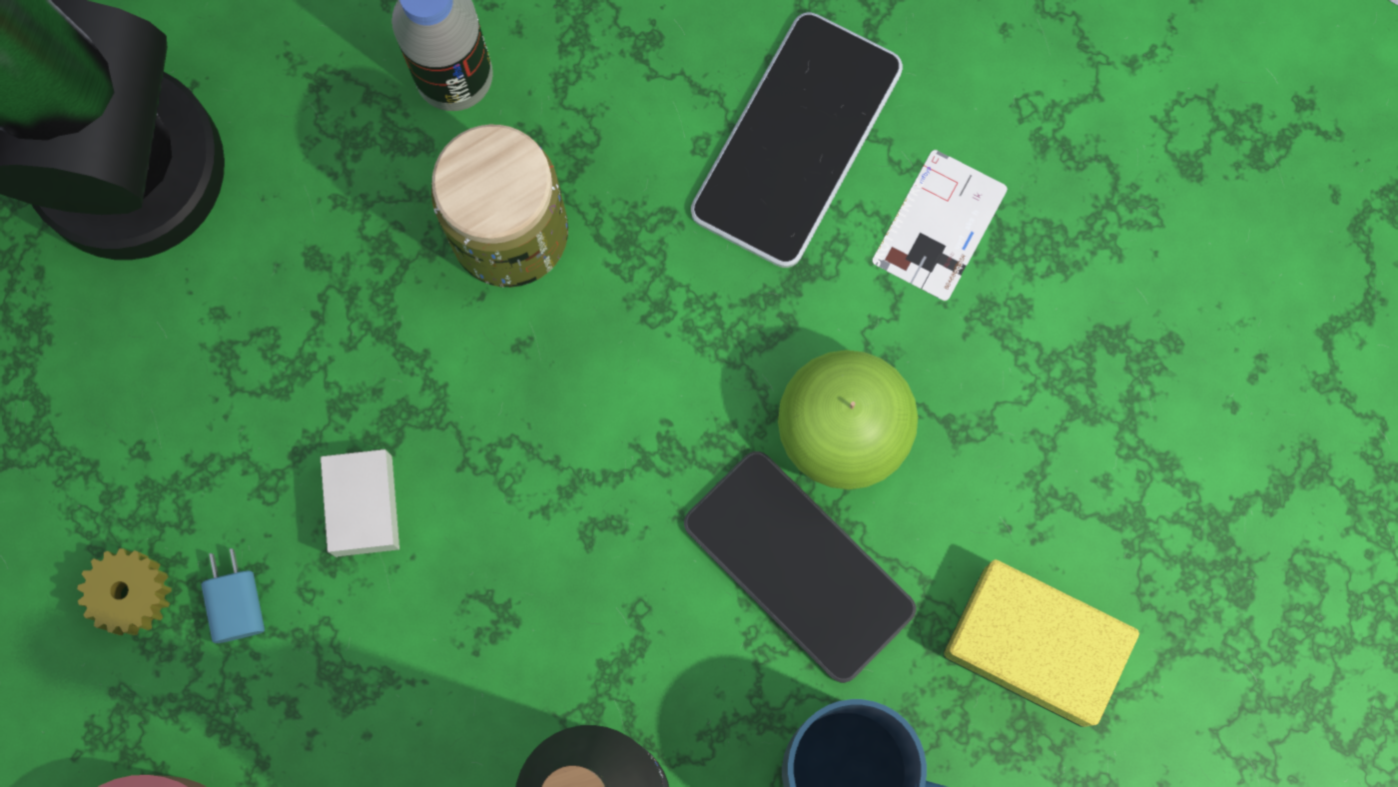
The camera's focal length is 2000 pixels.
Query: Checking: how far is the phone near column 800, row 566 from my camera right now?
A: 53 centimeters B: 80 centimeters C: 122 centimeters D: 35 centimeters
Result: C
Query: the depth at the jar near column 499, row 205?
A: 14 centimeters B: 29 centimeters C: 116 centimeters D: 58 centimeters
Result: C
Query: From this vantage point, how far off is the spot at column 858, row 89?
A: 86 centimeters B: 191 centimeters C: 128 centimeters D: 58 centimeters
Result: C
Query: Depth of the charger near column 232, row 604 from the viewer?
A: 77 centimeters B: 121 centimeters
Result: B
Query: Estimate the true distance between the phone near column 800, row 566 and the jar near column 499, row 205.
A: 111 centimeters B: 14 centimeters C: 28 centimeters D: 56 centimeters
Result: C
